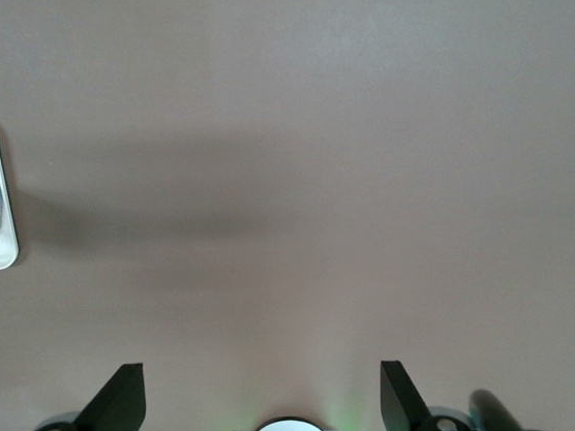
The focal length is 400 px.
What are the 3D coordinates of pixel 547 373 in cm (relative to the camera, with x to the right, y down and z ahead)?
(43.0, 26.2, 64.9)

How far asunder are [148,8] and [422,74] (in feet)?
1.122

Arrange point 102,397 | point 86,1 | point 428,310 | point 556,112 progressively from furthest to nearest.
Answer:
point 428,310 → point 556,112 → point 86,1 → point 102,397

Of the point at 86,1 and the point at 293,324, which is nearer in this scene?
the point at 86,1

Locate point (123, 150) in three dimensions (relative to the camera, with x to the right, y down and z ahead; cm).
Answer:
(-21.7, -8.6, 53.1)

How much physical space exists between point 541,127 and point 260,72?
37.3cm

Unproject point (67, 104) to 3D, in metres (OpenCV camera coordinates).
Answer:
(-0.281, -0.141, 0.511)

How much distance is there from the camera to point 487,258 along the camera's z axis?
0.582m

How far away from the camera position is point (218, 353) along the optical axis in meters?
0.635

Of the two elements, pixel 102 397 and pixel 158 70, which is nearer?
pixel 102 397

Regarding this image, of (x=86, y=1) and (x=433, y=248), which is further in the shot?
(x=433, y=248)

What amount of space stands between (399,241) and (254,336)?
0.266m

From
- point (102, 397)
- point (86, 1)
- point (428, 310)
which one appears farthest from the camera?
point (428, 310)

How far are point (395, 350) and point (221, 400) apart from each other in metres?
0.301

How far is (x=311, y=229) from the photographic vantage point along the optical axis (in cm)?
56.7

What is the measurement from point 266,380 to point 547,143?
0.545m

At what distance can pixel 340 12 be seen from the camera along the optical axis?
0.477 metres

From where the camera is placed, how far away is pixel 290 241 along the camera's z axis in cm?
57.2

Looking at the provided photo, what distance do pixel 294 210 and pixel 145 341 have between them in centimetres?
32.0

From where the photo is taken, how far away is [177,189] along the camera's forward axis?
54.8 cm

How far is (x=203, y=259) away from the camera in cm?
58.1

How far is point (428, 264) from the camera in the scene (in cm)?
58.4

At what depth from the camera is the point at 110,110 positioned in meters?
0.514
